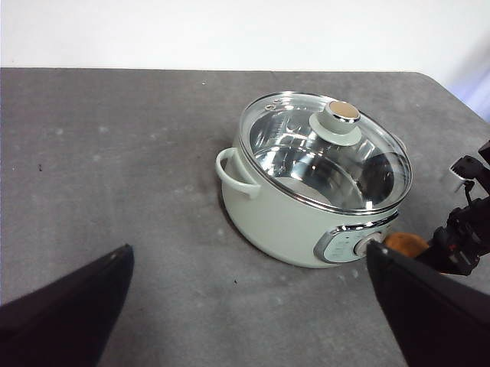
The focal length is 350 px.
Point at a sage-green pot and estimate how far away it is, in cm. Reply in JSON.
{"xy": [283, 218], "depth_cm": 40.2}
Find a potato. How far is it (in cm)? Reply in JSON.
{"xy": [406, 243], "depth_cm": 50.0}
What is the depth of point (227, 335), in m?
0.397
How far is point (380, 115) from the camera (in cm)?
82.9
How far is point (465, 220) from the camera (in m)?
0.401
